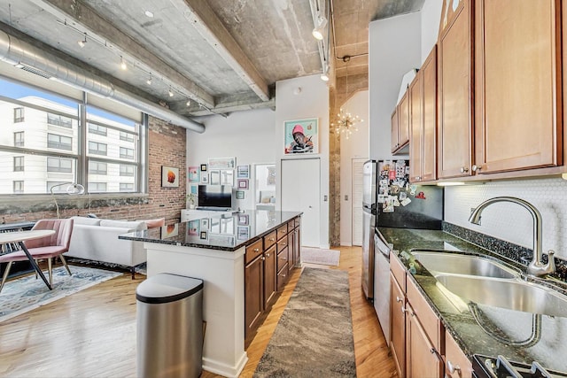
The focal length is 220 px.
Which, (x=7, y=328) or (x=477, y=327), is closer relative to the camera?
(x=477, y=327)

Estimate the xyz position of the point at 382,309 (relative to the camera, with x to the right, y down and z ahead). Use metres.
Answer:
(0.87, 1.07, 1.99)

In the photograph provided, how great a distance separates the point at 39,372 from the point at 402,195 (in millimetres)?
3410

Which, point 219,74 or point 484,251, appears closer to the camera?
point 484,251

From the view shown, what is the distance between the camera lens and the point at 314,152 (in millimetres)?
5016

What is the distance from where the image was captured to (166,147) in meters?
6.62

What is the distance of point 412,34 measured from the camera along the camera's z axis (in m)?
2.96

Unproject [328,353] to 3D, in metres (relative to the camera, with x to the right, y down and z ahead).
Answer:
(0.36, 1.34, 1.83)

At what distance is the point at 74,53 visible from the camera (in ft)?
12.6

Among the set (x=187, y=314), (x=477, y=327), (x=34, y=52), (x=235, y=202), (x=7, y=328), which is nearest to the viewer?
(x=477, y=327)

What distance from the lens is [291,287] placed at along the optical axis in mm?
3014

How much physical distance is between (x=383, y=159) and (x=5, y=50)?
4.92 metres

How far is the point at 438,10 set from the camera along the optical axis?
235cm

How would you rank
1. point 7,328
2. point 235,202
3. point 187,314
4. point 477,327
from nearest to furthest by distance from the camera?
1. point 477,327
2. point 187,314
3. point 7,328
4. point 235,202

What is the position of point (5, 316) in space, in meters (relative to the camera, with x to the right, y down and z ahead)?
(-2.88, 1.32, 2.33)

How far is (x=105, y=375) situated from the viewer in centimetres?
164

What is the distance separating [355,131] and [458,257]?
4.12 m

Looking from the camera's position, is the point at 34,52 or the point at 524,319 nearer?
the point at 524,319

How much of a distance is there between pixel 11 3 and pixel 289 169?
469cm

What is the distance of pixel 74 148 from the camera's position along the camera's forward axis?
15.3 ft

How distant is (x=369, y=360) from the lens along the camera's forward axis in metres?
1.76

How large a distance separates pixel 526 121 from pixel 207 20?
3517 millimetres

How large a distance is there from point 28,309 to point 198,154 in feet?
17.1
